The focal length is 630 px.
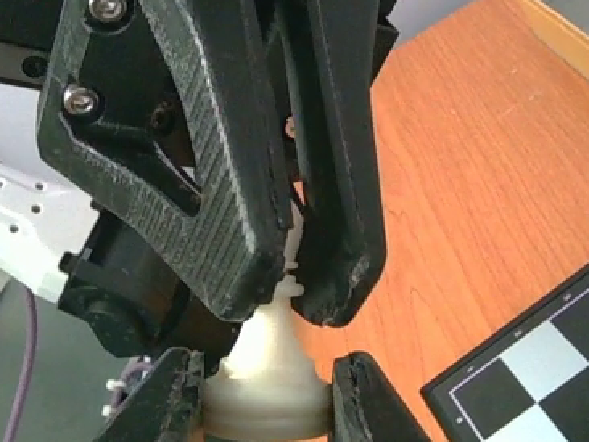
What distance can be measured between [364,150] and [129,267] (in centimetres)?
32.4

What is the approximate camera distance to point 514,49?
506 millimetres

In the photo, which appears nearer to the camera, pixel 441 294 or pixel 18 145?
pixel 441 294

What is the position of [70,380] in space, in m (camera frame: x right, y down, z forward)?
(-0.212, 0.149, 0.597)

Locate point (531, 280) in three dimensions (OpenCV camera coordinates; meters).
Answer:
(0.137, 0.034, 0.376)

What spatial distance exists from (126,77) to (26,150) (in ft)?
2.07

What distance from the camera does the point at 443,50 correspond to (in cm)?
56.2

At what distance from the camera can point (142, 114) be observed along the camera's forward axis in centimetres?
12.4

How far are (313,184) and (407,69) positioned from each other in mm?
506

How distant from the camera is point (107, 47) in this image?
113 millimetres

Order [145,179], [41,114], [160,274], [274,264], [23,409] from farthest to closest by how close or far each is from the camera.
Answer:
[23,409], [160,274], [41,114], [145,179], [274,264]

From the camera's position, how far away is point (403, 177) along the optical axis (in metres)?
0.49

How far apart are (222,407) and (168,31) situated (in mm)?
54

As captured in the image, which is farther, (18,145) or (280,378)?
(18,145)

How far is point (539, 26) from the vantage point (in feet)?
1.54

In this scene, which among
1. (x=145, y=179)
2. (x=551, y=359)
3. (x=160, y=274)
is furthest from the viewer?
(x=160, y=274)

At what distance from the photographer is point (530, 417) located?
0.32 metres

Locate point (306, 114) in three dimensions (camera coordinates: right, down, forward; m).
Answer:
(0.002, -0.017, 0.101)

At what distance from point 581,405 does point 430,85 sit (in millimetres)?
312

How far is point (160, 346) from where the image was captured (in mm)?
432

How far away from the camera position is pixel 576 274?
0.34 metres

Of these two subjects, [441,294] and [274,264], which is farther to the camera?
[441,294]
